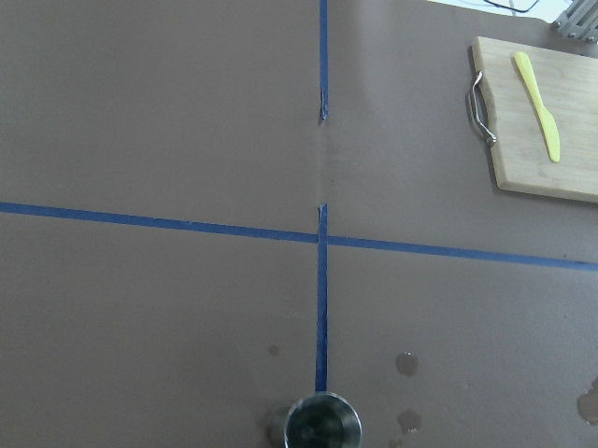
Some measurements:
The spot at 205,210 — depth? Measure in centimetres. About 43.5 cm from the camera.
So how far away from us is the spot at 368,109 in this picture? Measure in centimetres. The camera is 52.9 cm from the spot at 368,109.
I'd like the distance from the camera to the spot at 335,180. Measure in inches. Depth: 18.8 in.
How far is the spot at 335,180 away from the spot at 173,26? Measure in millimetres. Roughly 277 mm.
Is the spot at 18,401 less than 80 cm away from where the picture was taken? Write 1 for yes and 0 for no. 1
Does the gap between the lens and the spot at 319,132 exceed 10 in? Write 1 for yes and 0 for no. 1
